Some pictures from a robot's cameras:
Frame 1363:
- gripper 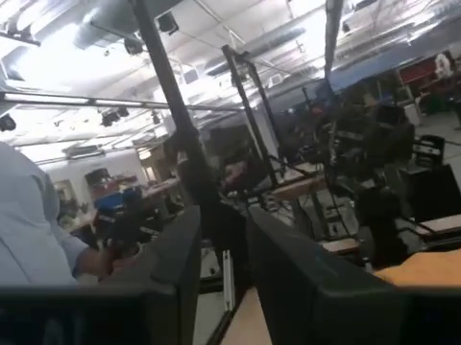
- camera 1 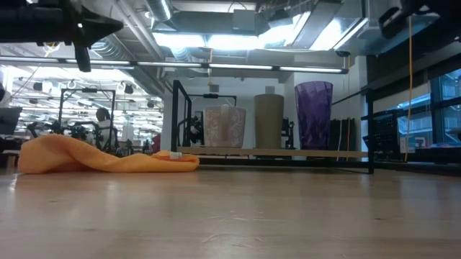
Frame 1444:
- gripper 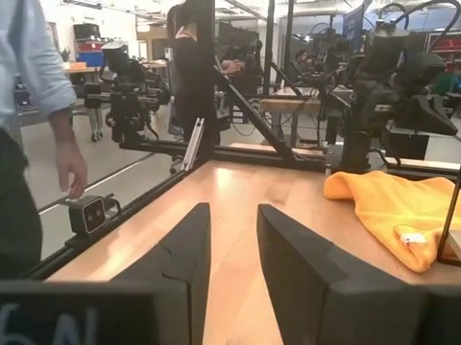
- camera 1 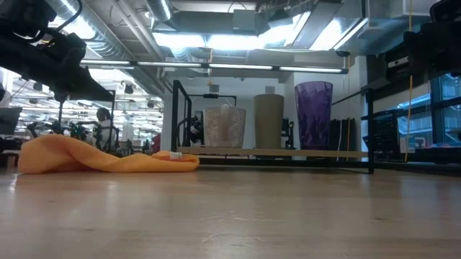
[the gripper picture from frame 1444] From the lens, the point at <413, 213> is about 0.52 m away.
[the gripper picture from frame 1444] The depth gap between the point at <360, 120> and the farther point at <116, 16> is 3.33 m.
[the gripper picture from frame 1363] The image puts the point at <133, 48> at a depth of 3.64 m.
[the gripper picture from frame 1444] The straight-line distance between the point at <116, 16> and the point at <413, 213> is 4.44 m.
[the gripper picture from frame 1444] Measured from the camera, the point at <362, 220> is 0.52 m away.
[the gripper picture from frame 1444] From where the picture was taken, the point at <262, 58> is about 2.24 m away.
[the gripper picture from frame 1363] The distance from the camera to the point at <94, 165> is 4.46 m.
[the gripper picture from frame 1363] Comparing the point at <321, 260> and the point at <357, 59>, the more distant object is the point at <357, 59>.
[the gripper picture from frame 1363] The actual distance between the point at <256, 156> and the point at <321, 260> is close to 2.26 m.
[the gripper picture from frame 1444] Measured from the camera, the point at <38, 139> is 3.79 m away.
